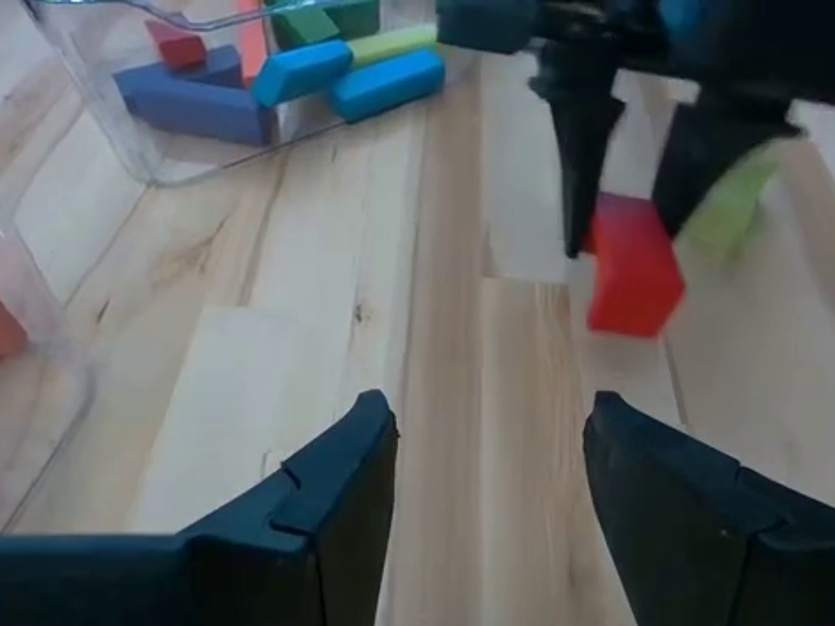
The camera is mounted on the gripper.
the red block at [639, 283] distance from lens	22 centimetres.
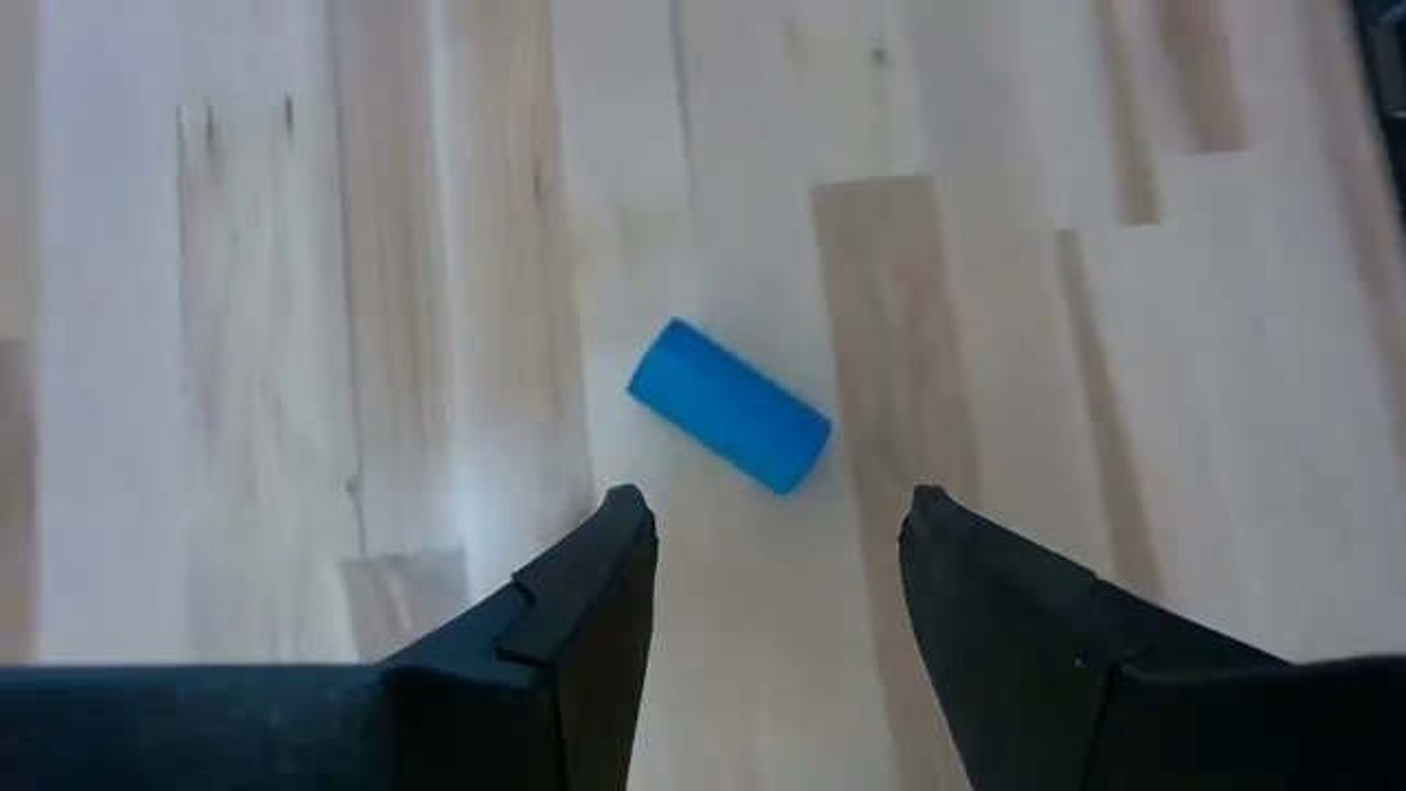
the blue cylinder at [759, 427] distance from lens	22 centimetres.
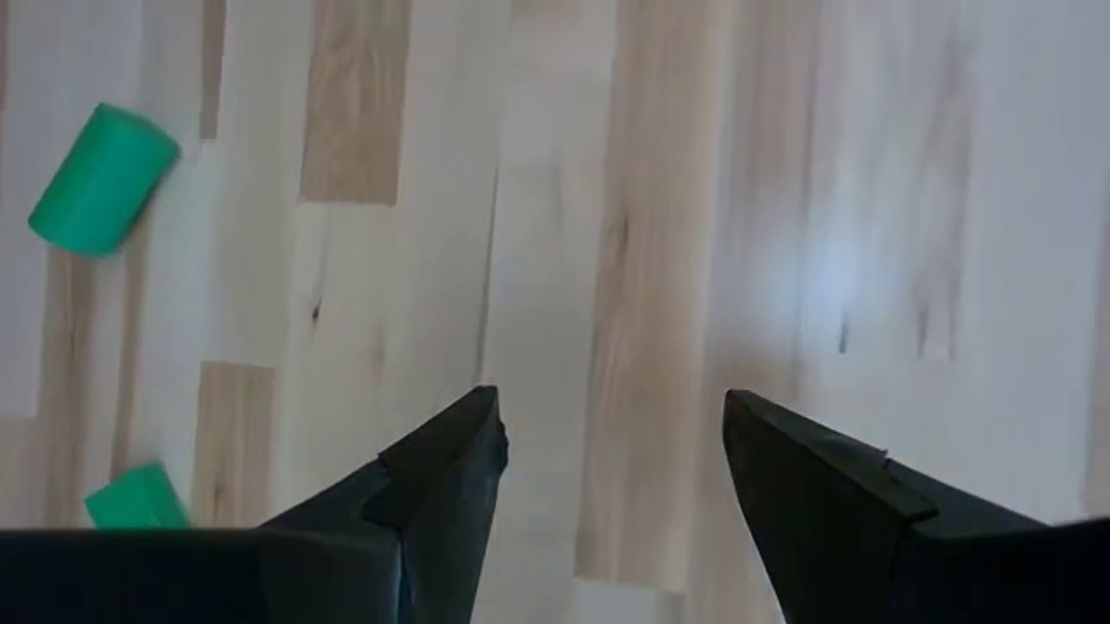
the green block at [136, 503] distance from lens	24 centimetres.
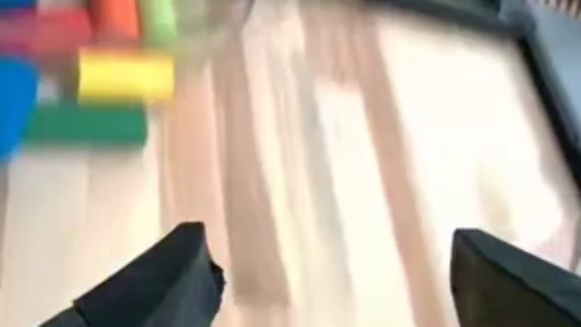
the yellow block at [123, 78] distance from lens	40 centimetres.
